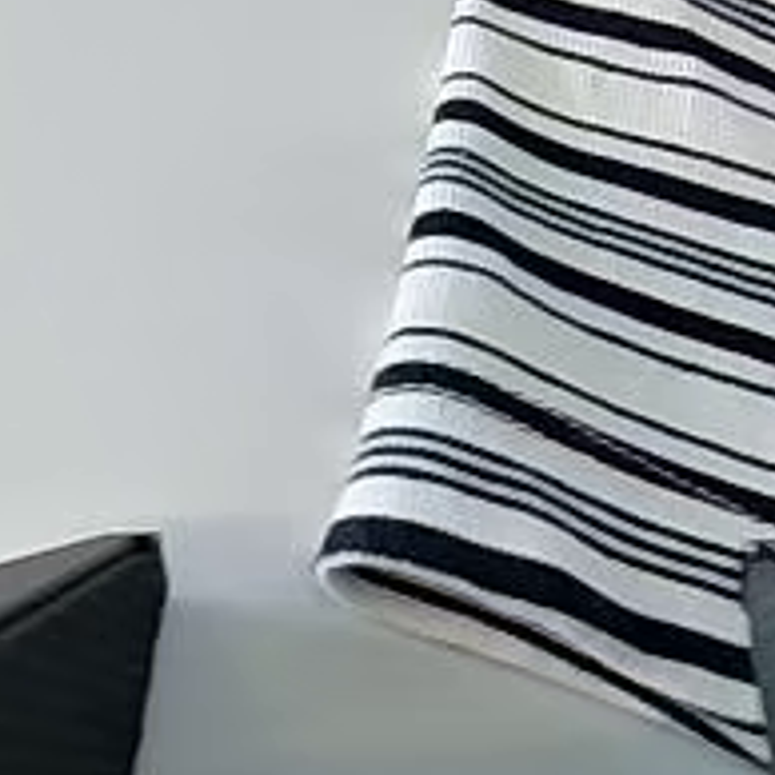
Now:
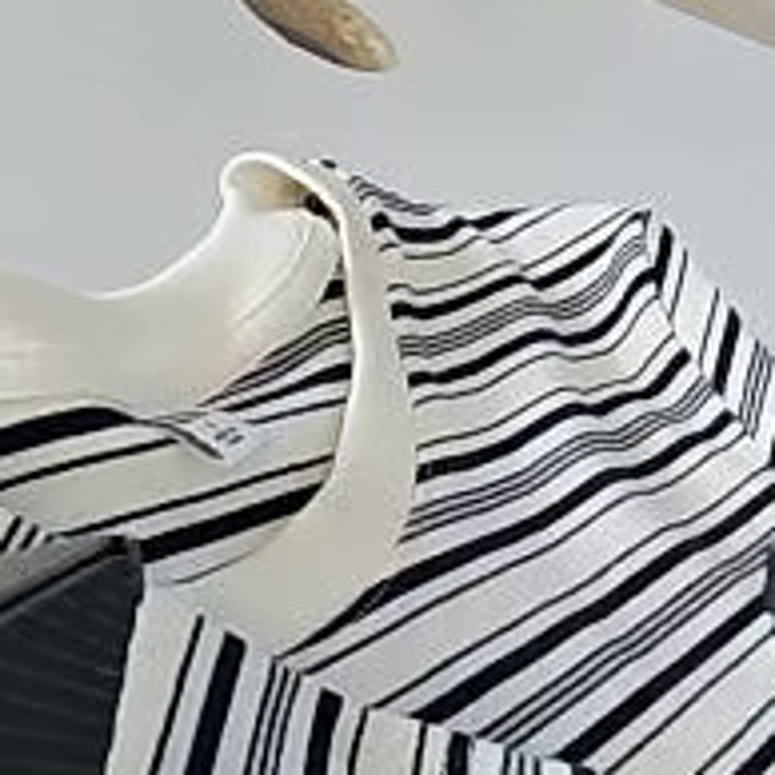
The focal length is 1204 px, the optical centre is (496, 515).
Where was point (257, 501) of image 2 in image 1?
out of view
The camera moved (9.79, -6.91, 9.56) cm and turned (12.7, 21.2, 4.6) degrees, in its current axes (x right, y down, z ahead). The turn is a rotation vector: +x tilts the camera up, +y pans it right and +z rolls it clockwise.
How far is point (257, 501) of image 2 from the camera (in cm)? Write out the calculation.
In image 1: out of view, so can't triangulate
Depth by eye ≈ 19.0 cm
